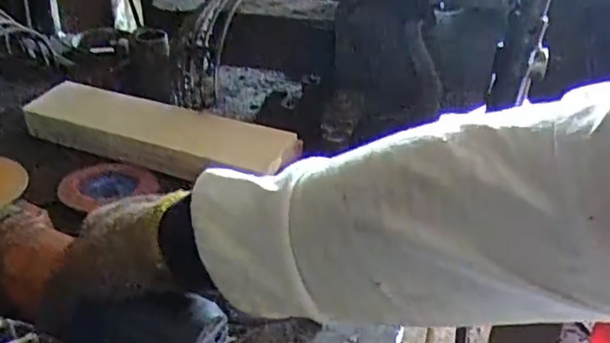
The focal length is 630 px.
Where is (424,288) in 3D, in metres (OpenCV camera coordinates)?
(0.059, 0.058, 0.312)

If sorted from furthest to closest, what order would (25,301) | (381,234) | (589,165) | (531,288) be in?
(25,301), (381,234), (531,288), (589,165)

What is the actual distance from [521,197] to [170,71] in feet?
1.837

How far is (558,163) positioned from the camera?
267mm

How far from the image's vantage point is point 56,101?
685 millimetres

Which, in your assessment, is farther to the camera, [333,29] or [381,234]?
[333,29]

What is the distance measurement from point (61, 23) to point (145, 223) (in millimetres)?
652

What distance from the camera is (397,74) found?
28.38 inches

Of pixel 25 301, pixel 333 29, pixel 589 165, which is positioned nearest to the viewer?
pixel 589 165

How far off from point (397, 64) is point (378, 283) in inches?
16.73

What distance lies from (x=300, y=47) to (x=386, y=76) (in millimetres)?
107

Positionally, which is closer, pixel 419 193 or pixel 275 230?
pixel 419 193

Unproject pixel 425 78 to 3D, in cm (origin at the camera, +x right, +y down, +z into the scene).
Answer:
(13.7, -10.6, 71.8)

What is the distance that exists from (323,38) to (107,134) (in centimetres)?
24.9

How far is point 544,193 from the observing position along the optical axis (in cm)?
26.9

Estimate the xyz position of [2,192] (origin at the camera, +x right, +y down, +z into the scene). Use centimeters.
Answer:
(-24.3, 1.7, 50.8)

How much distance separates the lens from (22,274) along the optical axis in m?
0.462

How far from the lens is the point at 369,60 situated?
2.340 ft

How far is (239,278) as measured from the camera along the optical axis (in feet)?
1.200

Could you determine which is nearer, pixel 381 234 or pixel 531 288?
pixel 531 288

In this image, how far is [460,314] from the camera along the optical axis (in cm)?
31.4

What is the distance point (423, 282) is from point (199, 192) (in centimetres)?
14.4

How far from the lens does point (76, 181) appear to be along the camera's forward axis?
0.634m
